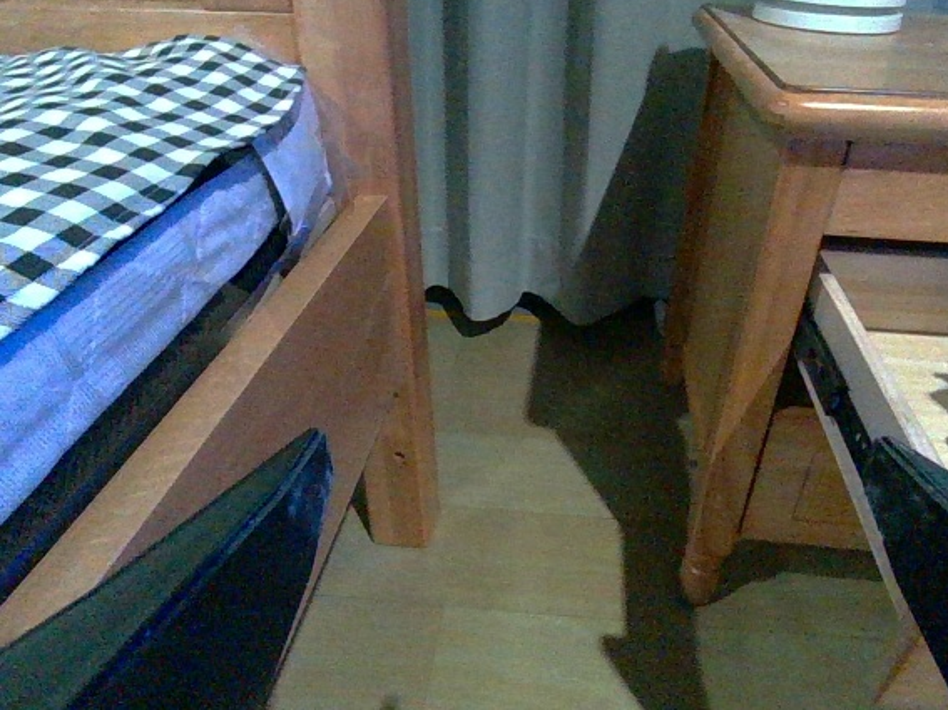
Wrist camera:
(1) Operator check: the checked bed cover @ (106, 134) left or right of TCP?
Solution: left
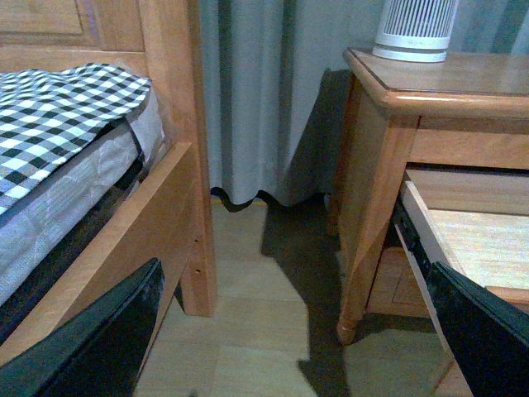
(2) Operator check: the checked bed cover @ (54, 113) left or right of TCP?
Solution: left
